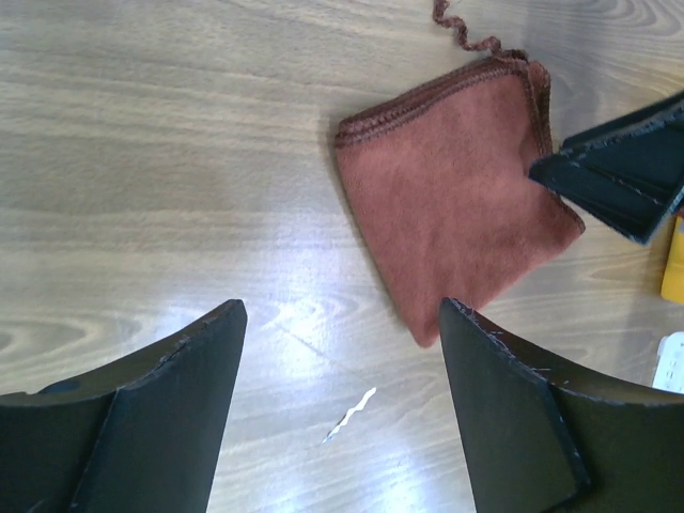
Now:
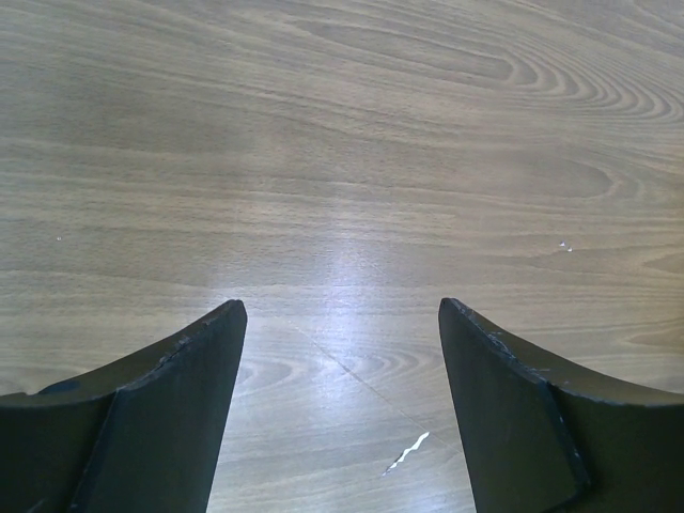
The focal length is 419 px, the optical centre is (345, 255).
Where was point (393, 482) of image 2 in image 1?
[337, 449]
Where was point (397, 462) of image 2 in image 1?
[339, 425]
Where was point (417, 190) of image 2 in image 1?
[344, 91]
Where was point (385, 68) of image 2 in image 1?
out of view
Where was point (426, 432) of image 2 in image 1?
[373, 388]
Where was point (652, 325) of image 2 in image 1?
[614, 258]
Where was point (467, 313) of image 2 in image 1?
on the gripper
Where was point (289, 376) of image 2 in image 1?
hidden
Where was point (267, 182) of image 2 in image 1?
[138, 69]
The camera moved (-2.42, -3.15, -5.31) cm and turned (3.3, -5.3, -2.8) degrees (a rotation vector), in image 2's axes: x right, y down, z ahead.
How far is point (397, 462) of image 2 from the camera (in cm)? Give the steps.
In image 1: (339, 425)
Lens distortion: small
Corrected for the turn = (339, 425) rotated by (-3.3, 5.3, 2.8) degrees = (369, 455)
Parallax in x = 369 - 397 = -28 px
Pixels from centre = 369 - 345 = 24 px
Depth = (focal length * move right - pixels from centre * move ahead) / parallax = (419 * (-2.42) - 24 * (-5.31)) / (-28) = (-1013.98 - (-127.44)) / (-28) = -886.54 / (-28) = 31.7 cm
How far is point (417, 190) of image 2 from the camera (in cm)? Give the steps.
In image 1: (344, 91)
Lens distortion: small
Corrected for the turn = (344, 91) rotated by (-3.3, 5.3, 2.8) degrees = (390, 119)
Parallax in y = 119 - 190 = -71 px
Pixels from centre = 119 - 255 = -136 px
Depth = (focal length * move down - pixels from centre * move ahead) / parallax = (419 * (-3.15) - (-136) * (-5.31)) / (-71) = (-1319.85 - 722.16) / (-71) = -2042.01 / (-71) = 28.8 cm
